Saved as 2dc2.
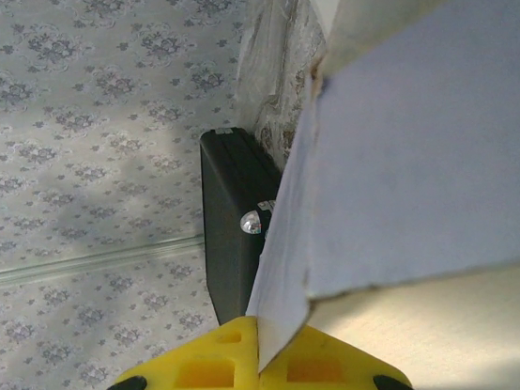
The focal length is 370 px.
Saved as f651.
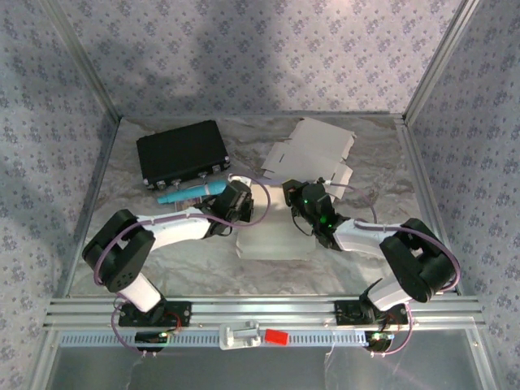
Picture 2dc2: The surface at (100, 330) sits 72.5 cm from the camera.
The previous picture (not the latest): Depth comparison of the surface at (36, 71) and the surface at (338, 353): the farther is the surface at (36, 71).
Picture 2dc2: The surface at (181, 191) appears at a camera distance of 72.8 cm.
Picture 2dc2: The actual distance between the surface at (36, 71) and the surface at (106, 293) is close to 48.6 cm.
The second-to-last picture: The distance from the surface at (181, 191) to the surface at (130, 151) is 15.2 cm.
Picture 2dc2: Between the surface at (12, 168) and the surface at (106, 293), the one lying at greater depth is the surface at (106, 293).
